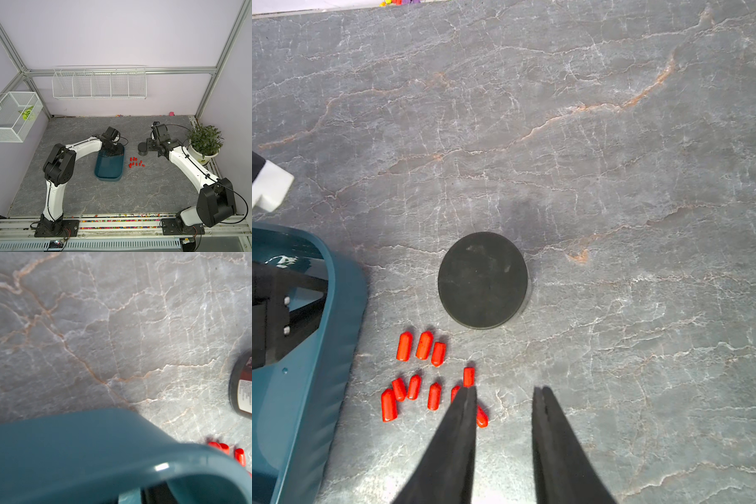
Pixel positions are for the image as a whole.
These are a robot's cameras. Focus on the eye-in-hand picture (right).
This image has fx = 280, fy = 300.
Prompt: What translation, sideways and vertical only, points the jaws at the teal storage box seen at [271, 436]? No need to be exact.
Response: left: 0.22 metres, then down: 0.18 metres

Prompt: Would the hand remain short of the black round canister seen at [482, 286] following a 0.05 metres forward move along its axis? Answer yes or no.
Response: yes

Prompt: distance from fingertips to the red screw protection sleeves seen at [434, 397]? No need to be exact.
Response: about 0.18 metres

Prompt: What's the along-axis gap between the gripper tips and the teal storage box seen at [271, 436]? No need to be exact.
Response: about 0.10 metres

Prompt: The black round canister seen at [482, 286], left of the hand or right of it?
Response: left

